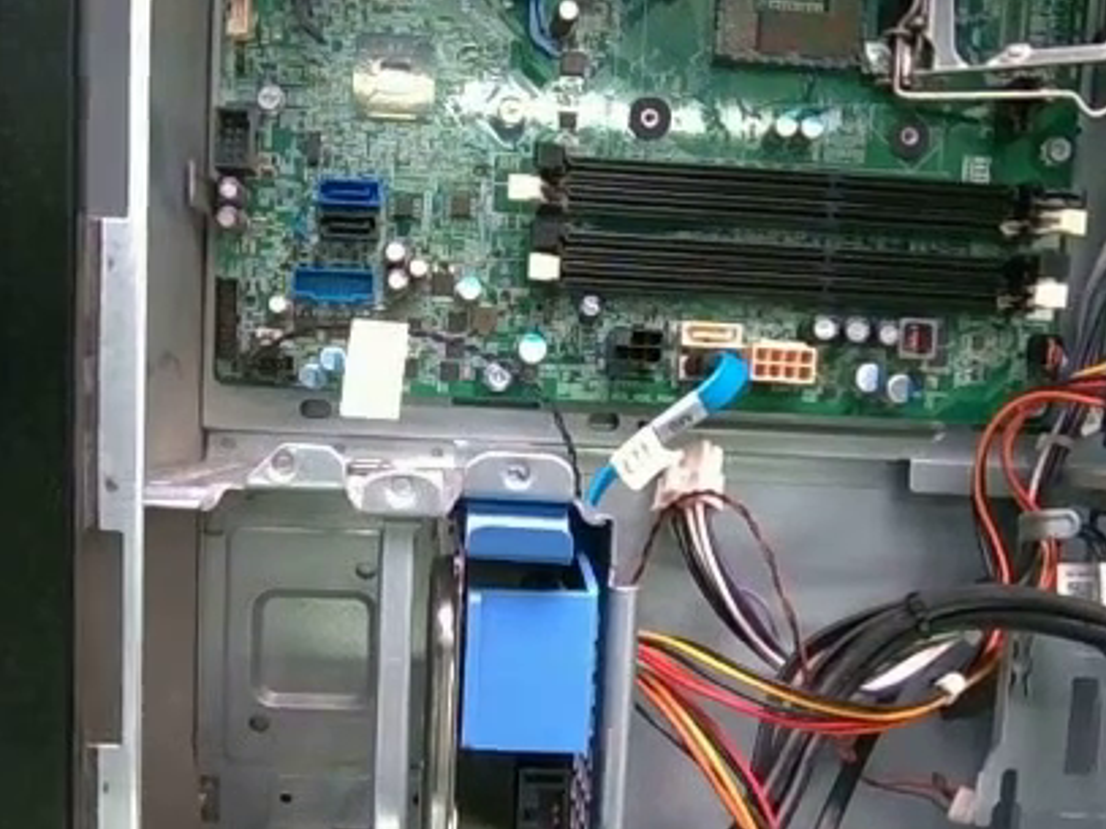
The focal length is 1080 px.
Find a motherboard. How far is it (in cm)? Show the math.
Location: (561, 115)
Endpoints: (215, 115), (1074, 142)
Size in the image = √((1074 - 215)² + (142 - 115)²) = 859 px
Physical size ≈ 24.1 cm
Depth = focal length · physical size / size in the image = 1080 · 24.1 / 859 = 30.3 cm
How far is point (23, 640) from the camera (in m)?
0.149
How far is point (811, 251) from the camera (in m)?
0.300
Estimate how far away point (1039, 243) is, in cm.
30.1
